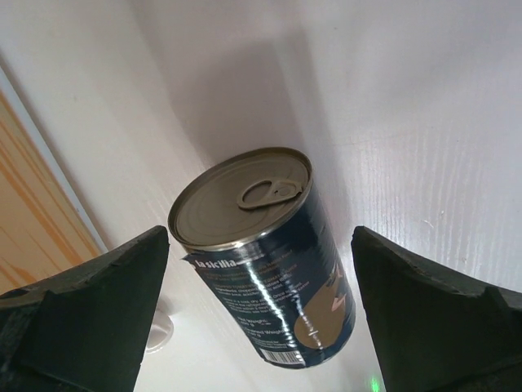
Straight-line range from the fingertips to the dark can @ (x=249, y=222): 1.1 cm.
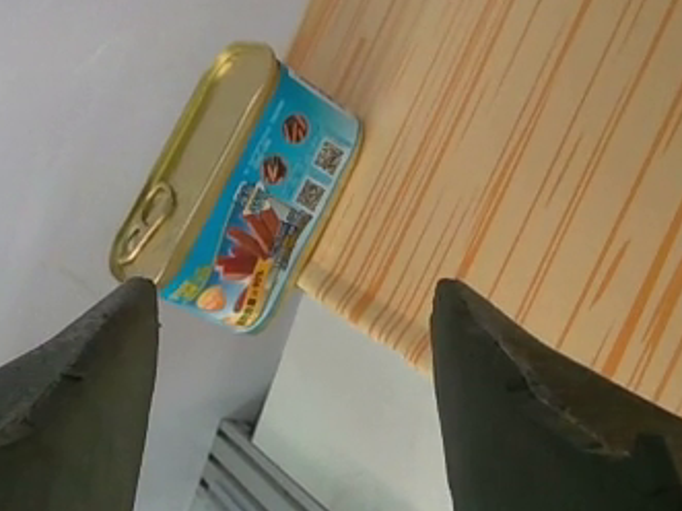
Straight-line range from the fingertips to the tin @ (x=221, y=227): 13.2 cm.
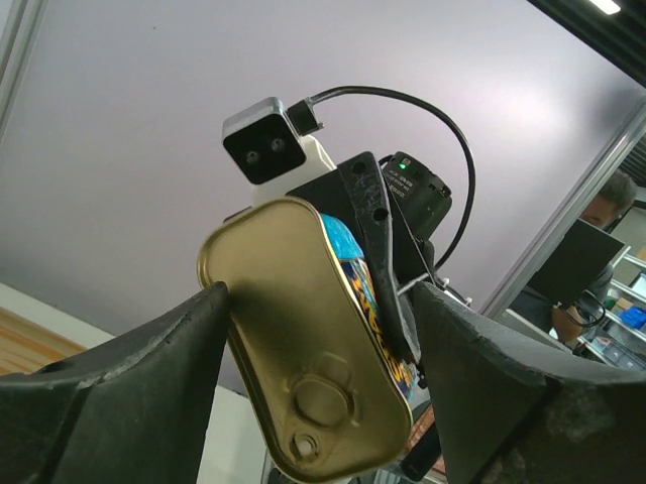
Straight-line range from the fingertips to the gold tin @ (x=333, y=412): 4.3 cm.
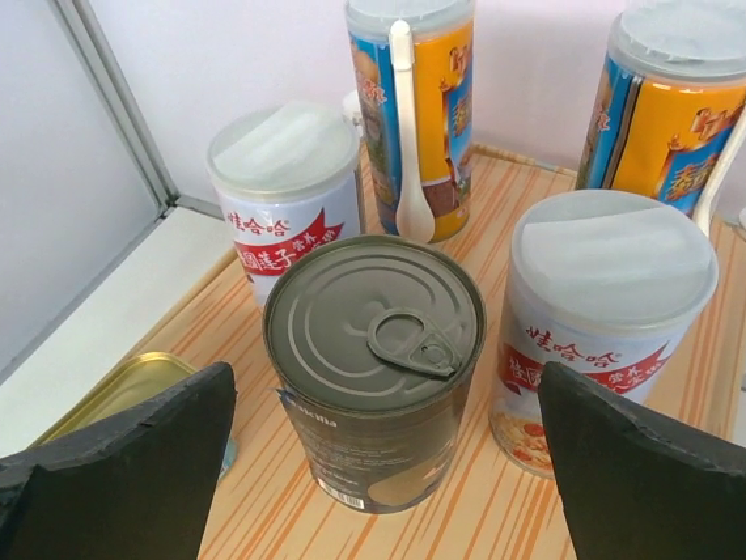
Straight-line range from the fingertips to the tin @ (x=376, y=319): 2.8 cm.
